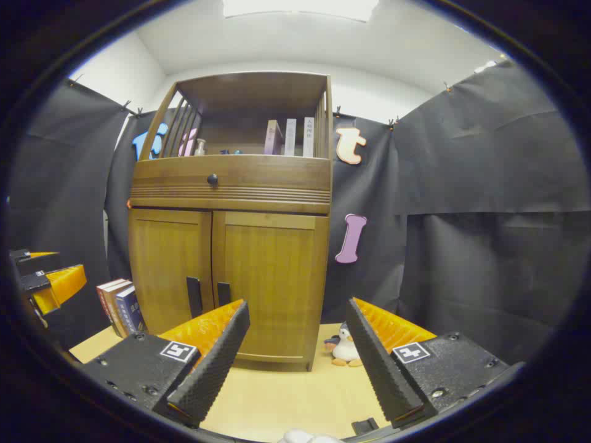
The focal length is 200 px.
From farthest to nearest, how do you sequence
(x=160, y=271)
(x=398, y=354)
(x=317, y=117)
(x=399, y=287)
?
1. (x=399, y=287)
2. (x=317, y=117)
3. (x=160, y=271)
4. (x=398, y=354)

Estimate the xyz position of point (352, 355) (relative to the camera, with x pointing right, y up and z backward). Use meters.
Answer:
(0.200, -0.535, -0.517)

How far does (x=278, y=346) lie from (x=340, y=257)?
28.39 inches

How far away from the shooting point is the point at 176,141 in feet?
1.92

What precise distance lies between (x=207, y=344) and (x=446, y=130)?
107.5cm

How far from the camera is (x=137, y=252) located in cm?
41.8

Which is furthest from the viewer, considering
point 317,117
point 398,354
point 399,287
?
point 399,287

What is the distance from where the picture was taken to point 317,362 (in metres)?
0.54

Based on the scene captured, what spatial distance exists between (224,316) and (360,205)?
1083 millimetres

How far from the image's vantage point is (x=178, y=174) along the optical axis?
440mm

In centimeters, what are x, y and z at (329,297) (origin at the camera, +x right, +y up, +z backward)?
(20.4, -52.5, -109.9)

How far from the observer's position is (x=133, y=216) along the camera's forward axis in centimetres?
41.2

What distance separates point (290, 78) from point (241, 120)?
380mm

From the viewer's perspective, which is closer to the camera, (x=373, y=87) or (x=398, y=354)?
(x=398, y=354)

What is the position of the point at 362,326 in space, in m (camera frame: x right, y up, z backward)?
(0.043, -0.076, -0.103)

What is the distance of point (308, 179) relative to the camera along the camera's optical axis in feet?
1.50

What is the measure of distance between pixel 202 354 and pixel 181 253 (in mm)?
444

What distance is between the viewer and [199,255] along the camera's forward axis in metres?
0.44

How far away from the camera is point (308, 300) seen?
45.6 centimetres

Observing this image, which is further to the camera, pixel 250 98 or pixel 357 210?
pixel 357 210

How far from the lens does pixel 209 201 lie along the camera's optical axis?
1.449 feet

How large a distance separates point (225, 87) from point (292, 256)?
0.79 m
